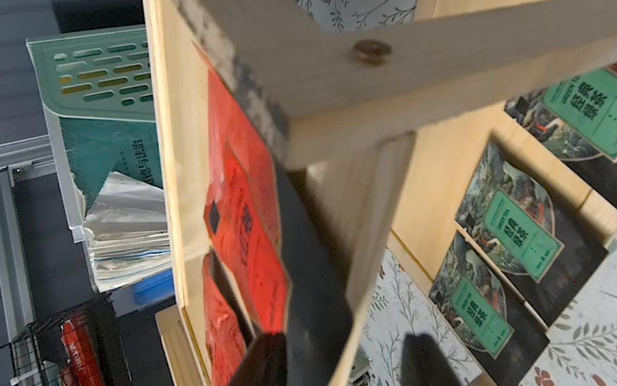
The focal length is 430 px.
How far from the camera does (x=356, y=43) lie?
7.2 cm

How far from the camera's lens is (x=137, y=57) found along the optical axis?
1.496 feet

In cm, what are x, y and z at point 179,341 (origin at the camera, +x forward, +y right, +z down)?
(35.9, -9.4, 10.0)

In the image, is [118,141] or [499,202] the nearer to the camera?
[499,202]

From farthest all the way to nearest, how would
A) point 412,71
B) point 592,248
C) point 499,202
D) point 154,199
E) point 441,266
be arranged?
point 154,199 → point 441,266 → point 499,202 → point 592,248 → point 412,71

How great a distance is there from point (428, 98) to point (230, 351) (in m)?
0.152

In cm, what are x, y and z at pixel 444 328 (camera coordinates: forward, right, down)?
(43.1, 13.2, 11.7)

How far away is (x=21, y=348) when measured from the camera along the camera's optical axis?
65.2cm

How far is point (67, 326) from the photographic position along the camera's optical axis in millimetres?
554

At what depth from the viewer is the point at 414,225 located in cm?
39.1

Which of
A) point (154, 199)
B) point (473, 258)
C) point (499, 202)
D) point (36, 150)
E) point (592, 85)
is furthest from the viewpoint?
point (36, 150)

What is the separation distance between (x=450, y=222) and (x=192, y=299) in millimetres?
198

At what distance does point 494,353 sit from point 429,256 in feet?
0.273

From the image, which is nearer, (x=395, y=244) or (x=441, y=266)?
(x=441, y=266)

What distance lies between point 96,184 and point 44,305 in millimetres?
368

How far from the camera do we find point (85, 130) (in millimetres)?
421

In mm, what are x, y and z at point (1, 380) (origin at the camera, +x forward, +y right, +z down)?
(654, -394, 218)

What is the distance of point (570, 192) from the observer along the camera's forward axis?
24.2 centimetres

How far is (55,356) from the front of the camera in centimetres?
55.1

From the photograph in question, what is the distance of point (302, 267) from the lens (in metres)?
0.103

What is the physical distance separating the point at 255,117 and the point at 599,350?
31.6 centimetres

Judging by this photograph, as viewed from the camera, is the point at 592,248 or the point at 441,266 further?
the point at 441,266

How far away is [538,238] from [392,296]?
25.1 centimetres
